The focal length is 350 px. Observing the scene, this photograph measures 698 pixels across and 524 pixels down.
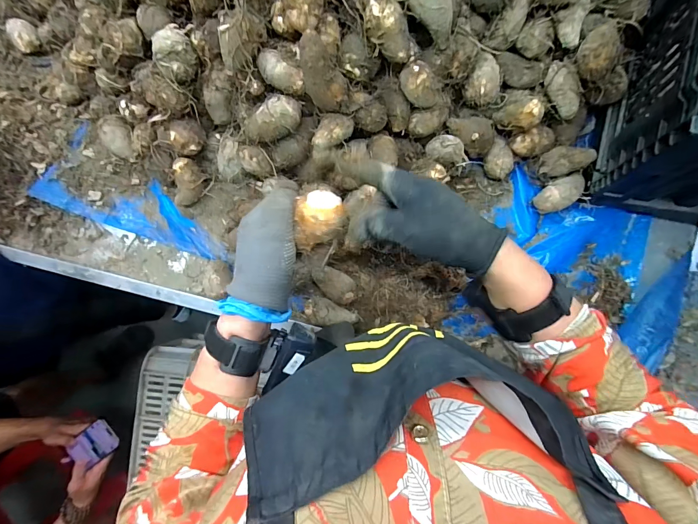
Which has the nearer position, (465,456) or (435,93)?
(465,456)

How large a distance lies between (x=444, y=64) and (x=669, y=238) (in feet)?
1.34

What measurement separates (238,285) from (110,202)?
373 mm

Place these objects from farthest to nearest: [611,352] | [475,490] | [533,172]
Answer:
[533,172]
[611,352]
[475,490]

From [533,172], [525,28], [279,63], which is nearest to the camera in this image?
[279,63]

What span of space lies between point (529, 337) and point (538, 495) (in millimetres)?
141

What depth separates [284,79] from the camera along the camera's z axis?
15.23 inches

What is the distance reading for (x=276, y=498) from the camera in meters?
0.20

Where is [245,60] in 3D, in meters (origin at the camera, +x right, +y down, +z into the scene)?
(-0.113, -0.220, 0.379)

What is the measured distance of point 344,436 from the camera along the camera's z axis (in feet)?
0.73

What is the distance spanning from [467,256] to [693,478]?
0.19 m

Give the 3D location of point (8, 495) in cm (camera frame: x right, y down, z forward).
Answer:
(-131.0, 89.9, 133.2)

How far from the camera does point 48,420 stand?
80.5cm

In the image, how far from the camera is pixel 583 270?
490 millimetres

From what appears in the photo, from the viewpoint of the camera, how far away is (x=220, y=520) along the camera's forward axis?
20.2 centimetres

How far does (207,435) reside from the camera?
30.1cm

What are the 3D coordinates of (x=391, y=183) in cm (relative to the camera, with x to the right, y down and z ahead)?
(3.8, -7.1, 31.2)

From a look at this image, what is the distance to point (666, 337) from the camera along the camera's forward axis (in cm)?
45.7

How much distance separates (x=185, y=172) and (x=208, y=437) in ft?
1.15

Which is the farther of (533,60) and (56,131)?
(56,131)

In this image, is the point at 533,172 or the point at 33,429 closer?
the point at 533,172

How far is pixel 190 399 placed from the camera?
307 mm

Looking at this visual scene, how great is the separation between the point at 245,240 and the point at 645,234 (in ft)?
1.75
